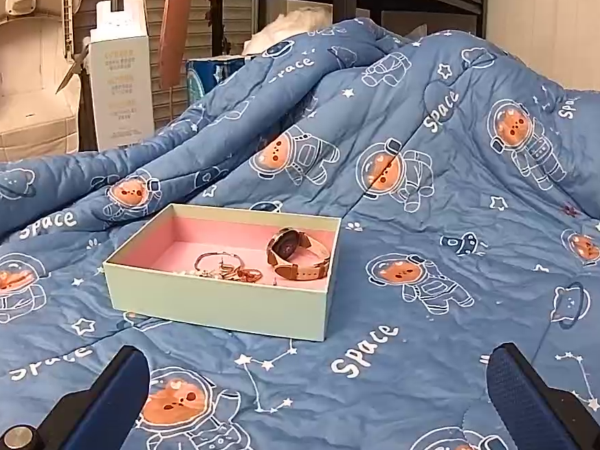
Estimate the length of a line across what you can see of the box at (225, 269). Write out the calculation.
Real span ≈ 22.0 cm
Edge pixels: (109, 258), (333, 280)
Span in pixels = √((333 - 109)² + (280 - 258)²) = 225 px
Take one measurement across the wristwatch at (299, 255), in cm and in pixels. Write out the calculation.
Real span ≈ 6.9 cm
Edge pixels: (266, 249), (330, 261)
Span in pixels = √((330 - 266)² + (261 - 249)²) = 65 px
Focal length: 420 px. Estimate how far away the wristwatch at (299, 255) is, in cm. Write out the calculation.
Distance = focal length · real span / span in pixels = 420 · 6.9 / 65 = 44.6 cm
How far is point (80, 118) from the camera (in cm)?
123.0
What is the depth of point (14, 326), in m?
0.30
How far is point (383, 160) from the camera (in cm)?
53.9
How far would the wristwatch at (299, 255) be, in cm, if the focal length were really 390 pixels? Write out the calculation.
Distance = focal length · real span / span in pixels = 390 · 6.9 / 65 = 41.4 cm
